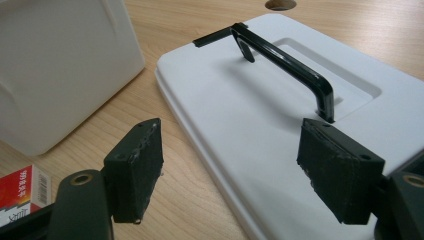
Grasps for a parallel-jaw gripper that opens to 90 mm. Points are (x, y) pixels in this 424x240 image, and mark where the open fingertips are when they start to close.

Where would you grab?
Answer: [[252, 87], [282, 73]]

